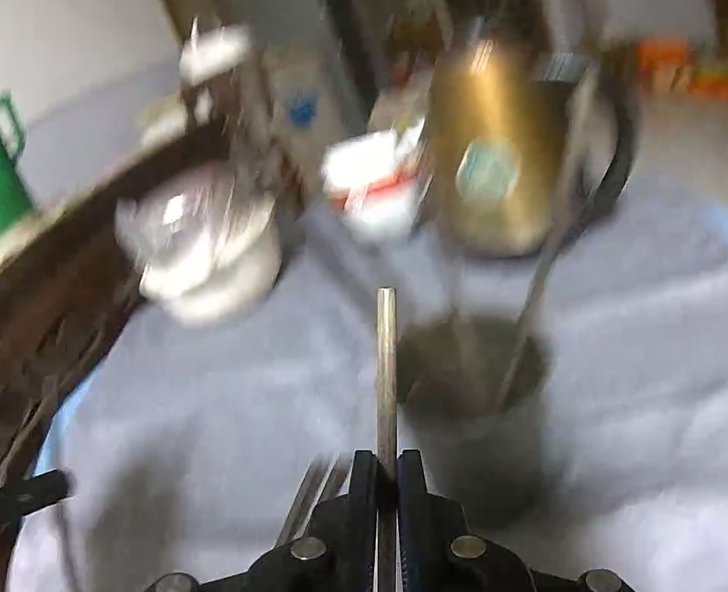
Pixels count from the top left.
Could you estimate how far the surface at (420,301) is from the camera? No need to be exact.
41 centimeters
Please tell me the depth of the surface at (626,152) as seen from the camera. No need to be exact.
35 centimeters
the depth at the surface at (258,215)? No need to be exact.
49 centimeters
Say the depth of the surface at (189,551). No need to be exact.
26 centimeters
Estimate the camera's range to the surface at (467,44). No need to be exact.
34 centimeters
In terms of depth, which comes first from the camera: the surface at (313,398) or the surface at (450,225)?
the surface at (313,398)
